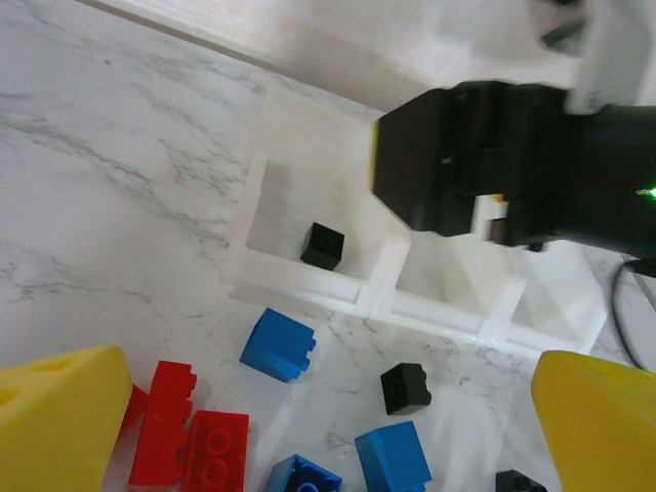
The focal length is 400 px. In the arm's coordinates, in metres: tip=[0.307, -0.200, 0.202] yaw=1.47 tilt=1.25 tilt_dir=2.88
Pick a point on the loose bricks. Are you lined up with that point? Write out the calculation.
Loose bricks: pixel (195, 441)
Spot straight below the gripper: (192, 481)
Error right in the picture: about -0.003 m
Error up in the picture: about 0.020 m
Picture right, in the arm's axes = (cos(yaw), sin(yaw)) = (cos(1.47), sin(1.47)) = (0.101, 0.995)
Picture up, in the arm's axes = (-sin(yaw), cos(yaw)) = (-0.995, 0.101)
Move = error right * picture right + error up * picture up = -0.003 * (0.101, 0.995) + 0.020 * (-0.995, 0.101) = (-0.020, -0.001) m
Target = tip + move = (0.307, -0.200) + (-0.020, -0.001) = (0.287, -0.201) m
Distance to move = sqrt((-0.020)^2 + (-0.001)^2) = 0.02002 m
Lined up (within 0.02 m)? 0.02002 >= 0.02, so no
